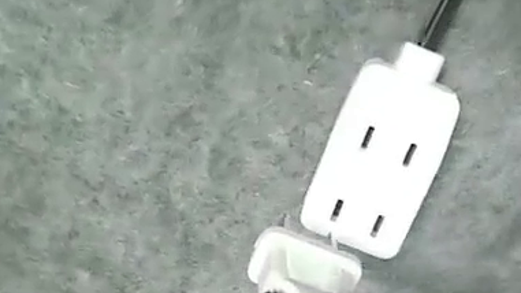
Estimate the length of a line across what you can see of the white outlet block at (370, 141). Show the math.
Actual size: about 3.0 cm
Opposite edges: (334, 126), (439, 169)
Size in pixels = sqrt((439 - 334)^2 + (169 - 126)^2) = 113 px
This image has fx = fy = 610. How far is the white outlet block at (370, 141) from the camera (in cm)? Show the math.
Depth = focal length * actual size / size in pixels = 610 * 3.0 / 113 = 16.2 cm
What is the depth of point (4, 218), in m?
0.201
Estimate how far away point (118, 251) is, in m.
0.206
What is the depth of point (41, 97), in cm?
18.2
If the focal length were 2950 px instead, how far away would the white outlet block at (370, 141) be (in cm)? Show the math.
Depth = focal length * actual size / size in pixels = 2950 * 3.0 / 113 = 78.3 cm
